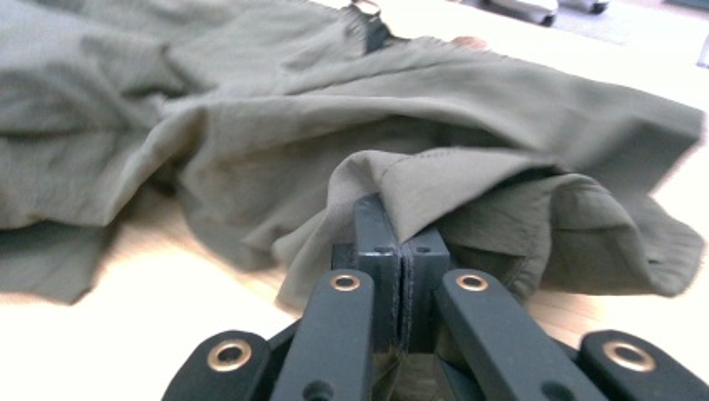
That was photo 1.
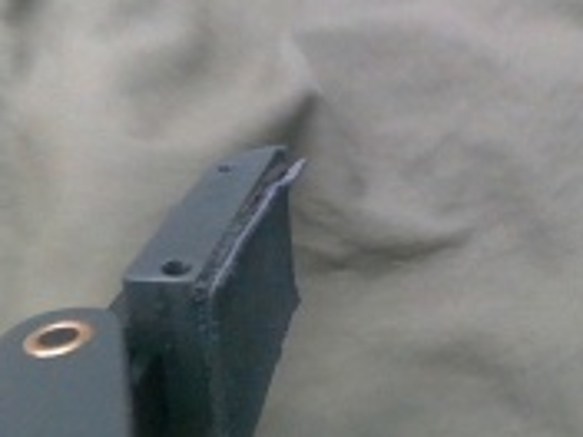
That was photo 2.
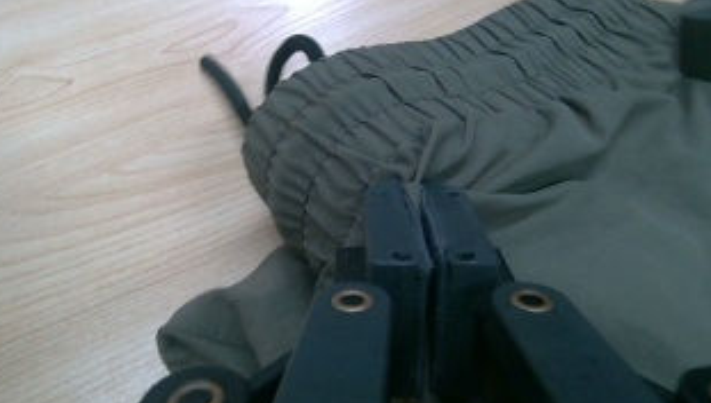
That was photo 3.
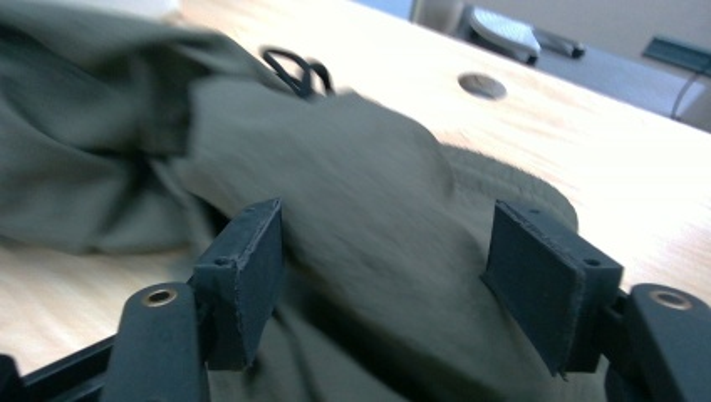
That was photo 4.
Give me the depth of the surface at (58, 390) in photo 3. Roughly 141 millimetres.
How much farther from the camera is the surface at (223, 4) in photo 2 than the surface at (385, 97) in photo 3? 61 millimetres.
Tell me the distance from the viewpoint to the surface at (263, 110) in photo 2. Roughly 171 millimetres.
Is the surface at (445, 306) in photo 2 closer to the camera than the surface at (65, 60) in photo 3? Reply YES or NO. YES.
